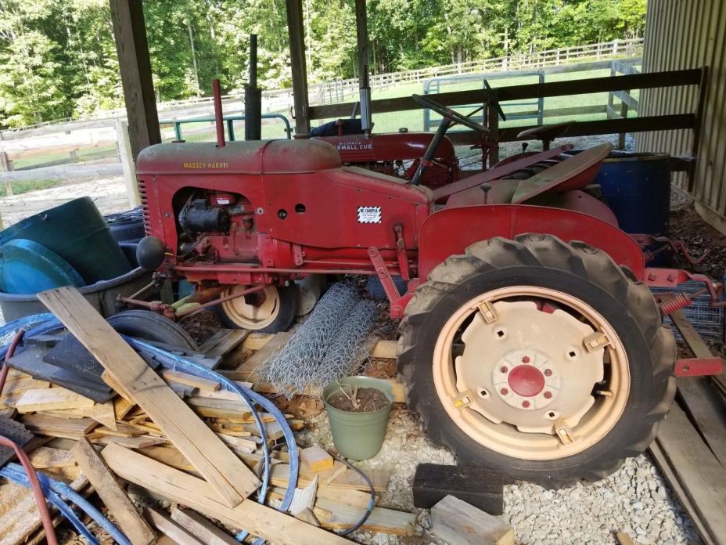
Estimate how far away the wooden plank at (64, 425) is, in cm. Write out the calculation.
Opposite edges: (21, 418), (98, 424)
Actual size ≈ 33.7 cm
Size in the image = sqrt((98 - 21)^2 + (424 - 418)^2) = 77 px
Focal length ≈ 530 px
Depth = focal length * actual size / size in the image = 530 * 33.7 / 77 = 232.0 cm
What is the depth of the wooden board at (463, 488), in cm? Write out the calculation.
Opposite edges: (412, 484), (503, 493)
Actual size ≈ 34.1 cm
Size in the image = sqrt((503 - 412)^2 + (493 - 484)^2) = 91 px
Depth = focal length * actual size / size in the image = 530 * 34.1 / 91 = 198.6 cm
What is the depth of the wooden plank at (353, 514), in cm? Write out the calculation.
Opposite edges: (316, 510), (415, 527)
Actual size ≈ 37.2 cm
Size in the image = sqrt((415 - 316)^2 + (527 - 510)^2) = 100 px
Depth = focal length * actual size / size in the image = 530 * 37.2 / 100 = 197.2 cm
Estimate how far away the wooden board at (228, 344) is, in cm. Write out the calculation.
Opposite edges: (208, 356), (242, 329)
Actual size ≈ 25.0 cm
Size in the image = sqrt((242 - 208)^2 + (356 - 329)^2) = 43 px
Depth = focal length * actual size / size in the image = 530 * 25.0 / 43 = 308.1 cm
